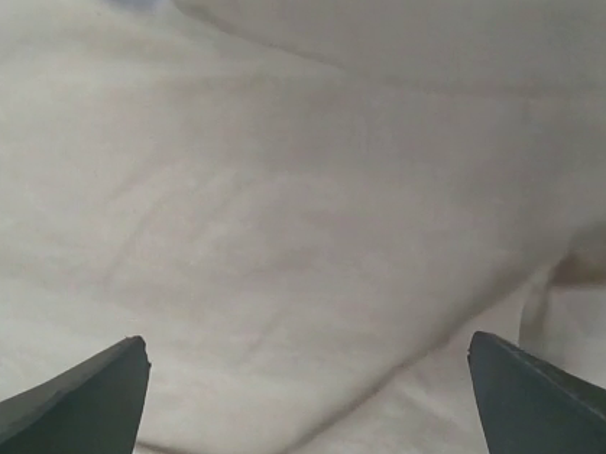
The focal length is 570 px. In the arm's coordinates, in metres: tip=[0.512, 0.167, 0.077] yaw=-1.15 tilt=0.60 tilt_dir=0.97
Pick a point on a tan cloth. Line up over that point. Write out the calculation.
Tan cloth: at (84, 172)
Where the gripper would land: (369, 263)
Gap right in the picture: about -0.122 m
Gap up in the picture: about 0.025 m
Picture right, in the arm's axes = (cos(yaw), sin(yaw)) = (cos(-1.15), sin(-1.15)) = (0.408, -0.913)
Picture up, in the arm's axes = (-sin(yaw), cos(yaw)) = (0.913, 0.408)
Move = gap right * picture right + gap up * picture up = -0.122 * (0.408, -0.913) + 0.025 * (0.913, 0.408) = (-0.027, 0.122) m
Goal = tip + move = (0.512, 0.167) + (-0.027, 0.122) = (0.485, 0.289) m
Distance to move = sqrt((-0.027)^2 + 0.122^2) = 0.125 m
Lined up before the move (within 0.02 m)? 0.125 >= 0.02, so no
